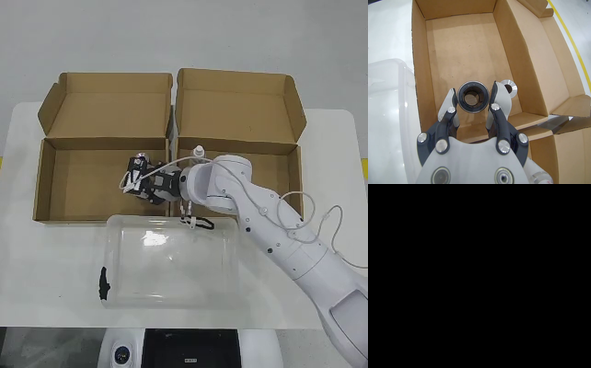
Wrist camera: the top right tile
Depth comparison of the spot at pixel 528,62 and the spot at pixel 396,115: the farther is the spot at pixel 396,115.
The spot at pixel 440,20 is at a depth of 227 millimetres.
Between the spot at pixel 557,89 and the spot at pixel 510,86, the lens is nearest to the spot at pixel 510,86.
Seen from the camera, the spot at pixel 558,40 lies at a depth of 266 millimetres.
From the viewpoint of this photo, the spot at pixel 552,13 is 270 millimetres away.
The estimated distance from the spot at pixel 440,20 to the spot at pixel 396,115 is 272 millimetres.
